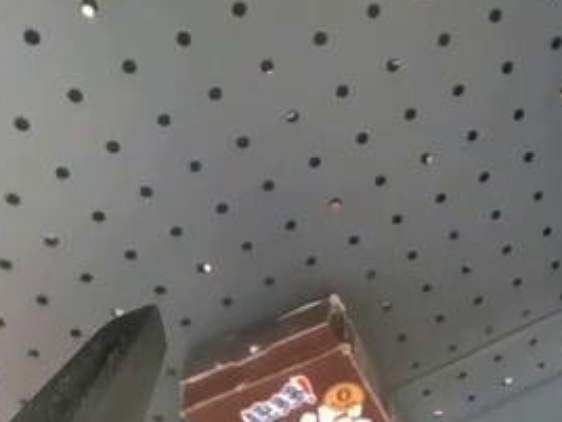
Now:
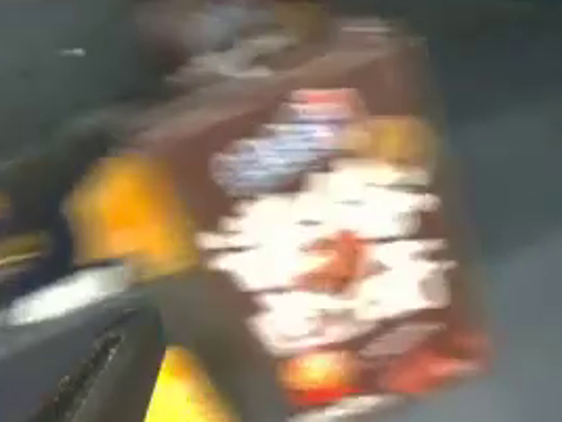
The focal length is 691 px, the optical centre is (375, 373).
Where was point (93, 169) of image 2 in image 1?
out of view
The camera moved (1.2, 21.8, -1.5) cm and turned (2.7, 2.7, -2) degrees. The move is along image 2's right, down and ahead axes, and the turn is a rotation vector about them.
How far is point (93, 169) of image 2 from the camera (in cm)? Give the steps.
Same point in image 1: out of view, so can't triangulate
Estimated depth: about 40.2 cm
